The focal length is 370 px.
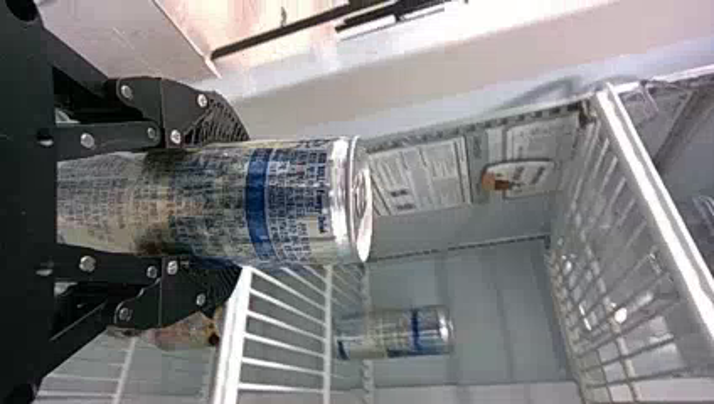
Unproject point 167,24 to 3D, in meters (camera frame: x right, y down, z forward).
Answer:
(-0.567, -0.512, 1.053)

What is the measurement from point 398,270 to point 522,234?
20.1 cm

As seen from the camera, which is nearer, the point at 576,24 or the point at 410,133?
the point at 576,24

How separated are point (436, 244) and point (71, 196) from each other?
1.542 ft

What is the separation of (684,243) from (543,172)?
194 mm

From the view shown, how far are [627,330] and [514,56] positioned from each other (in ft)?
0.772

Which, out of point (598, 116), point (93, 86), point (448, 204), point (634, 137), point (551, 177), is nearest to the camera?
point (93, 86)

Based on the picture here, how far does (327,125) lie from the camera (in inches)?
12.73

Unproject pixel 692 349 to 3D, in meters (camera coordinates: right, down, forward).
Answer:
(0.183, 0.083, 0.202)

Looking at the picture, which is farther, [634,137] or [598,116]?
[598,116]

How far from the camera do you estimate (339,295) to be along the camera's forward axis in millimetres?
463

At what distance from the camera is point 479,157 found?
1.194 ft

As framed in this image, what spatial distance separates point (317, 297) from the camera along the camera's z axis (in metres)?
0.409

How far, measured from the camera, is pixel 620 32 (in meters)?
0.246

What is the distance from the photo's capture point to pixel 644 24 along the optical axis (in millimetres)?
241

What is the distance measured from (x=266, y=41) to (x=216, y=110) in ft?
3.861

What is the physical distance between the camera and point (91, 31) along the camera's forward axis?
106.4 cm

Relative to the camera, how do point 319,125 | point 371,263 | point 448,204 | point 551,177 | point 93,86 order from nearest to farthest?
point 93,86, point 319,125, point 551,177, point 448,204, point 371,263

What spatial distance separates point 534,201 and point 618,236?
16.3cm

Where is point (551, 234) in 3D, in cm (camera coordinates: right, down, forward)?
(26.2, 4.8, 50.5)

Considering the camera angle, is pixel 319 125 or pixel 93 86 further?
pixel 319 125

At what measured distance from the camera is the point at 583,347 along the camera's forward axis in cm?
42.8

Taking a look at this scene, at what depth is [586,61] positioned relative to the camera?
26.6 centimetres
